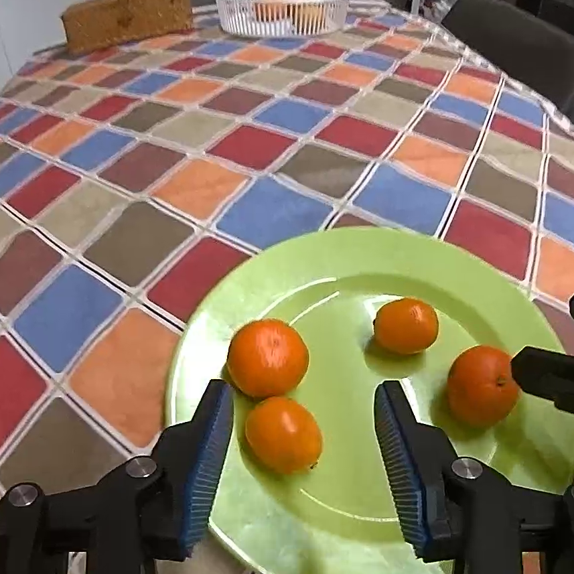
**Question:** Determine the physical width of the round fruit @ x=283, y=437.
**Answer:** 0.031 m

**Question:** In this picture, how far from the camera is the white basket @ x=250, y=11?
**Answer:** 0.584 m

